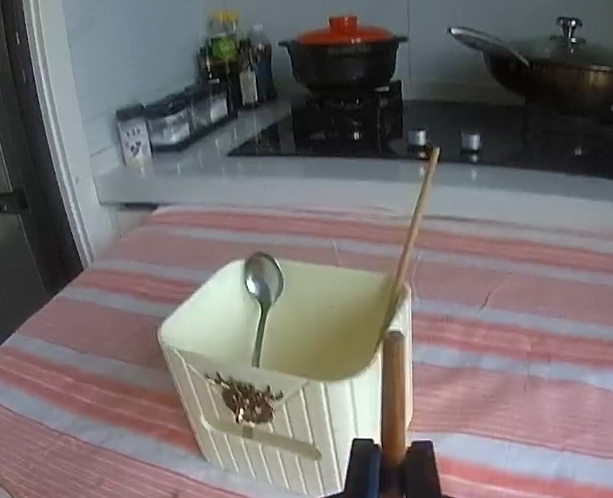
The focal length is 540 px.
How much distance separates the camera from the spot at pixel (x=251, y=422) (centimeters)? about 34.3 cm
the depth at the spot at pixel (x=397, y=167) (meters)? about 0.794 m
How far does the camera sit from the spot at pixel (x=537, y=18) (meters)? about 1.034 m
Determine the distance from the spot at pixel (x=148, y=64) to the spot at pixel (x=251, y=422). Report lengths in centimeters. about 91.8 cm
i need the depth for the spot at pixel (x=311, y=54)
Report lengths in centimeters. about 93.8 cm
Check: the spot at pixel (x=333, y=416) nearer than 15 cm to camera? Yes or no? no
